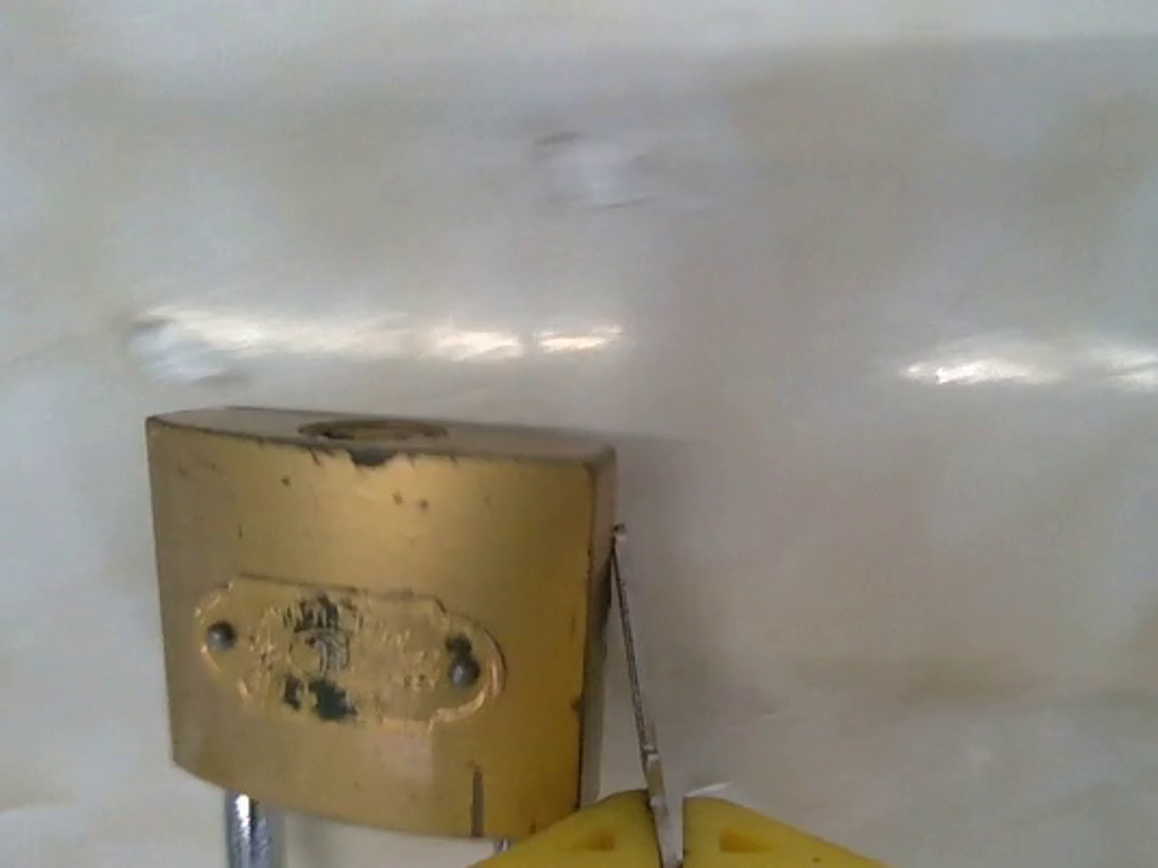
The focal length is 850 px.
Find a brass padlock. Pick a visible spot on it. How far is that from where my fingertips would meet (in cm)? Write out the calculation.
Where the fingertips would meet: pixel (663, 844), depth ≈ 9.3 cm
Brass padlock: pixel (385, 588), depth ≈ 7.9 cm
Forward = object depth − fingertip depth = 7.9 − 9.3 = -1.4 cm
Right of the fingertips ≈ -2.6 cm
Down from the fingertips ≈ -2.9 cm
Distance = √(forward² + right² + down²) = √((-1.4)² + (-2.6)² + (-2.9)²) = 4.1 cm
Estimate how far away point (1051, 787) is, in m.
0.096
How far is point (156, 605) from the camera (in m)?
0.102
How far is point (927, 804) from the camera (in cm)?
9.8
